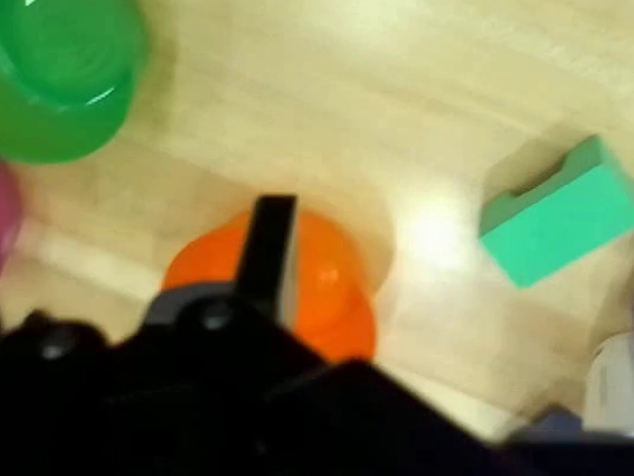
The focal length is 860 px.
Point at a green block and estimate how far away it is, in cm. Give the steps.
Pixel: (548, 224)
Edges: (493, 258), (626, 174)
Span in the image = sqrt((626 - 493)^2 + (258 - 174)^2) = 157 px
Real span: about 7.7 cm
Depth = focal length * real span / span in the image = 860 * 7.7 / 157 = 42.2 cm
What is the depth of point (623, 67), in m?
0.423
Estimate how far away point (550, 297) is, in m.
0.480
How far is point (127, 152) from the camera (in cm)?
50.0
